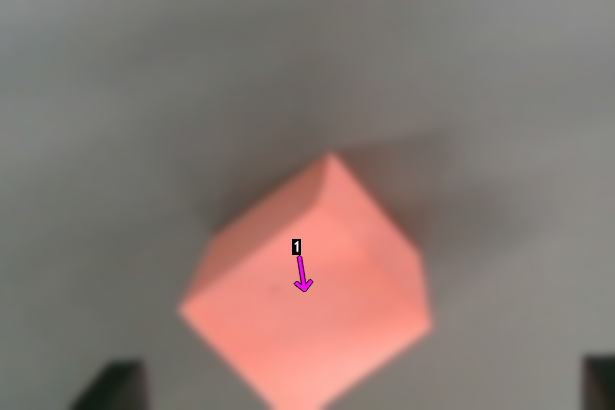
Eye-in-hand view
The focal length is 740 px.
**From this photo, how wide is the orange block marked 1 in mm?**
80 millimeters

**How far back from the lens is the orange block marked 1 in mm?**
249 millimeters

